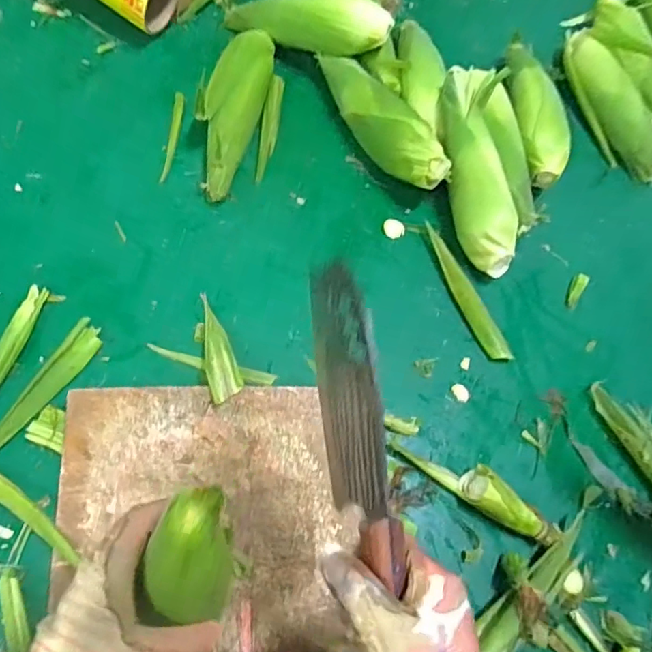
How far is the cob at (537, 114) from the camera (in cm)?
70.6
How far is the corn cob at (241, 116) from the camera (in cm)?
67.1
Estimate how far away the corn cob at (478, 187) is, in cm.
63.5
